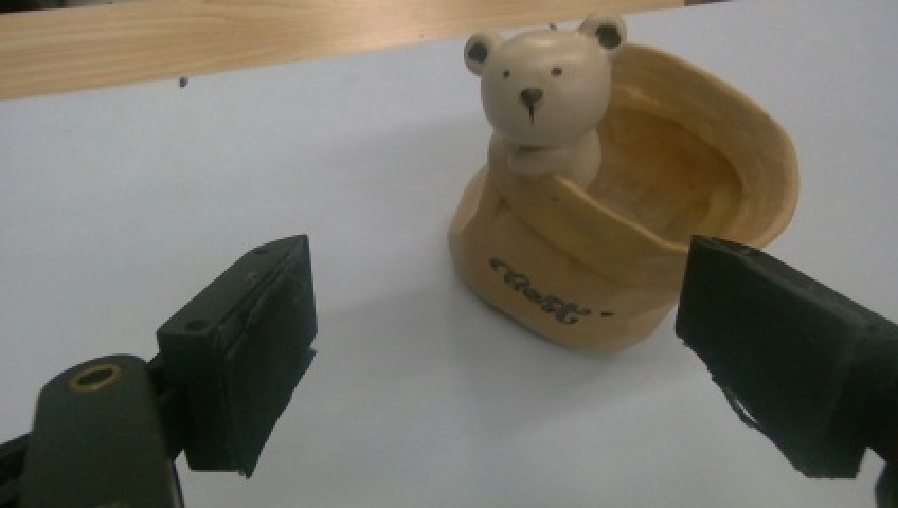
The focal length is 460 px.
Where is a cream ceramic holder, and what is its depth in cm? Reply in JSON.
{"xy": [568, 252], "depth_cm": 12.6}
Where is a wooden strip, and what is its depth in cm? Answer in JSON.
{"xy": [79, 47], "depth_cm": 25.6}
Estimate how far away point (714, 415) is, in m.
0.16
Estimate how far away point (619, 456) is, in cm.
15.3
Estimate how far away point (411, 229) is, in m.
0.19
